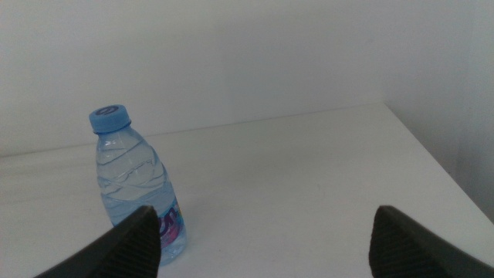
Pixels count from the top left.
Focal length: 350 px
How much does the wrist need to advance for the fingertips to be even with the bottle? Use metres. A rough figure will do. 0.18
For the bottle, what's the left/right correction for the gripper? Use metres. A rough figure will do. left by 0.11
